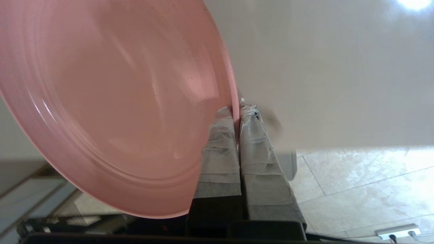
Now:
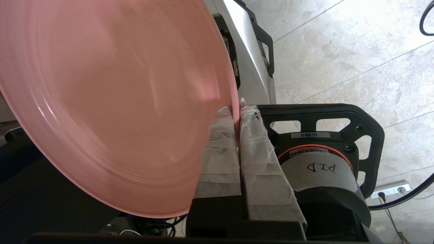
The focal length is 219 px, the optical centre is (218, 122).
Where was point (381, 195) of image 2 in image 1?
[392, 237]
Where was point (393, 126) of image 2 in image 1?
[402, 175]
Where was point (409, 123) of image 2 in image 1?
[417, 174]
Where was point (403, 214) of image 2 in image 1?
out of view
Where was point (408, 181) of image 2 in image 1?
[417, 225]
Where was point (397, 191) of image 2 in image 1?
[407, 234]
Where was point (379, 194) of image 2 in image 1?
[390, 236]
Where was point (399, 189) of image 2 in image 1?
[410, 232]
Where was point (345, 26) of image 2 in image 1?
hidden
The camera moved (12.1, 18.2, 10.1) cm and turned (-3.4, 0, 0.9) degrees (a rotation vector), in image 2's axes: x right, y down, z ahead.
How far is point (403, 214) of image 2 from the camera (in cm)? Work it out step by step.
Same point in image 1: out of view, so can't triangulate
Depth by eye ≈ 132.8 cm
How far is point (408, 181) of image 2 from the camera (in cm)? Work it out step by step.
Same point in image 1: (417, 225)
Lens distortion: small
Without the rotation = (417, 225) rotated by (3.4, 0, -0.9) degrees = (413, 207)
Shift in y = 207 - 181 = 26 px
Pixels from centre = 207 - 122 = 85 px
Depth = (focal length × move down - pixels from centre × move ahead) / shift = (219 × 18.2 - 85 × 10.1) / 26 = (3985.8 - 858.5) / 26 = 3127.3 / 26 = 120.3 cm
